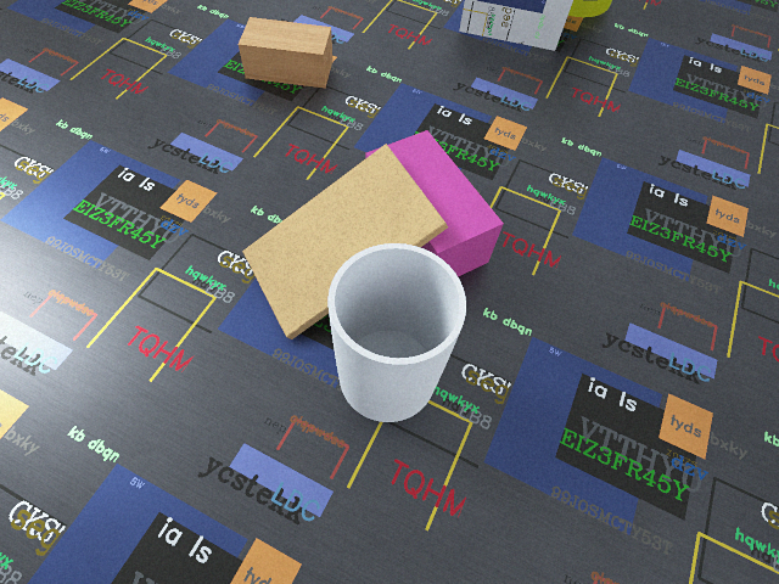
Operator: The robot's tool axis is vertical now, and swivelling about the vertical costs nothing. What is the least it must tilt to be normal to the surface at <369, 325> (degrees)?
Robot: Roughly 88 deg.
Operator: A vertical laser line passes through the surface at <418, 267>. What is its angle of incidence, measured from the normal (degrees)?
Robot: Roughly 89 deg.
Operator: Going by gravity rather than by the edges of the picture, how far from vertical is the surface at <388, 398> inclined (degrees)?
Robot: Roughly 1 deg.
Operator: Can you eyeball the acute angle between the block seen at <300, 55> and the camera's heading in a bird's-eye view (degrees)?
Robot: Roughly 88 deg.
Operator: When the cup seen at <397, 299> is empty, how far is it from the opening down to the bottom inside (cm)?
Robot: Roughly 7.8 cm.
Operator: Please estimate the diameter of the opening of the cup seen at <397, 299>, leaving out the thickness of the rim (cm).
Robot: Roughly 5.1 cm.
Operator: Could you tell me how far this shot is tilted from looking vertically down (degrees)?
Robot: Roughly 30 deg.
